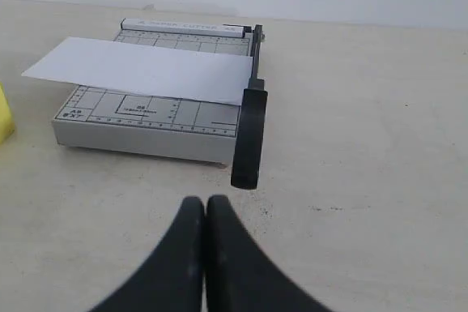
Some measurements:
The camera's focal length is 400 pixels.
### Is the paper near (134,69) to the gripper's left or to its right?
left

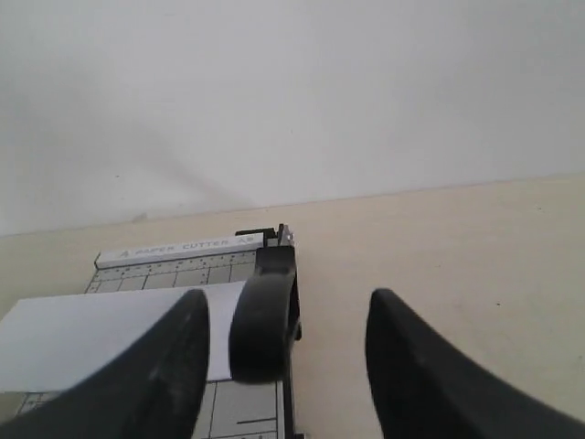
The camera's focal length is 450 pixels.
### Is the paper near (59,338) to the gripper's left or to its right?
left

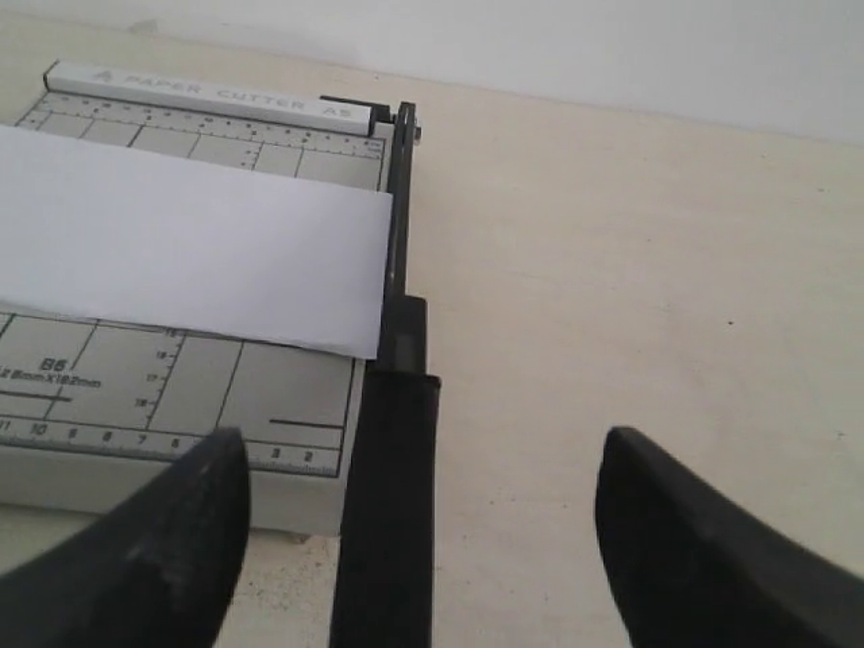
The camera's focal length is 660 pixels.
### Is the paper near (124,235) to the gripper's left or to its right?
left

